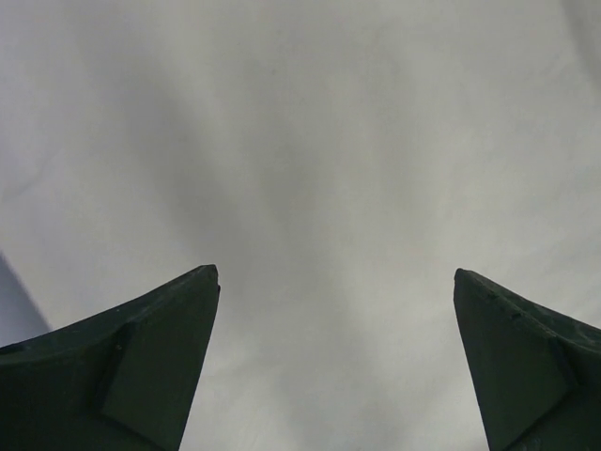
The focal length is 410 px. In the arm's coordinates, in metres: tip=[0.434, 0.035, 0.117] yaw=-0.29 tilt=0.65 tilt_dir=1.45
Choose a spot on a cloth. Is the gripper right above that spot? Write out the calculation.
Cloth: at (343, 147)
Spot straight below the gripper: (357, 220)
Offset right in the image ≈ -0.009 m
Offset up in the image ≈ 0.042 m
Image right, in the arm's axes = (cos(yaw), sin(yaw)) = (cos(-0.29), sin(-0.29)) = (0.958, -0.286)
Image up, in the arm's axes = (-sin(yaw), cos(yaw)) = (0.286, 0.958)
Move = offset right * image right + offset up * image up = -0.009 * (0.958, -0.286) + 0.042 * (0.286, 0.958) = (0.003, 0.043) m
Goal = tip + move = (0.434, 0.035) + (0.003, 0.043) = (0.437, 0.078) m
Distance to move = sqrt(0.003^2 + 0.043^2) = 0.043 m
Lined up (within 0.02 m)? 0.043 >= 0.02, so no
